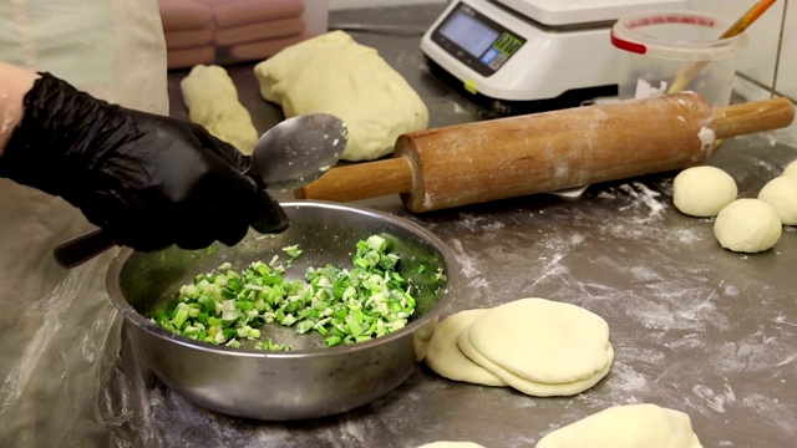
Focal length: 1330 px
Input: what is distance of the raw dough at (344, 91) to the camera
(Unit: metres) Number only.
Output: 1.198
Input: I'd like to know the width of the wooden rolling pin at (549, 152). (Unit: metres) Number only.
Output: 0.061
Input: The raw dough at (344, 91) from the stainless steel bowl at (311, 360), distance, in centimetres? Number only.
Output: 45.2
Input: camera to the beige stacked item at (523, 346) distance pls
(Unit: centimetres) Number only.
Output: 87.5
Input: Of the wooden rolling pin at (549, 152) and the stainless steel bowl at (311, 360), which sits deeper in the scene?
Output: wooden rolling pin
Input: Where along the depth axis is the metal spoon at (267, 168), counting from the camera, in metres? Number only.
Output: 0.841
